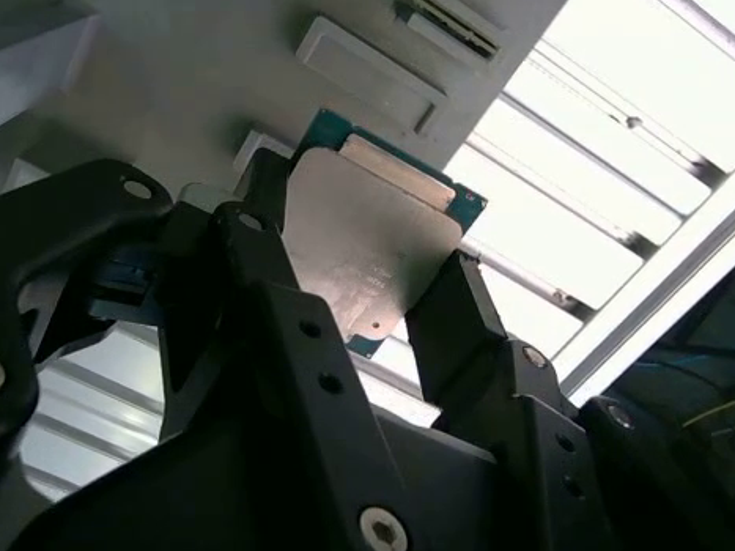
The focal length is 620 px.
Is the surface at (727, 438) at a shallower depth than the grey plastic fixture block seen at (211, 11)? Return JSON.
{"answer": false}
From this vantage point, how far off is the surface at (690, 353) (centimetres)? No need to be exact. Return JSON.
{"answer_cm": 129}
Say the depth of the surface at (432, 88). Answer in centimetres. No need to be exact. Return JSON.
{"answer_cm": 23}
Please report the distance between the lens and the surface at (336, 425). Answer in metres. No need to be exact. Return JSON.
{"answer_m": 0.07}
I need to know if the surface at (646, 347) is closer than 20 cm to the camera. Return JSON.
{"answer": false}
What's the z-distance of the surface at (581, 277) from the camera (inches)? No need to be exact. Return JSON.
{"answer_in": 11}
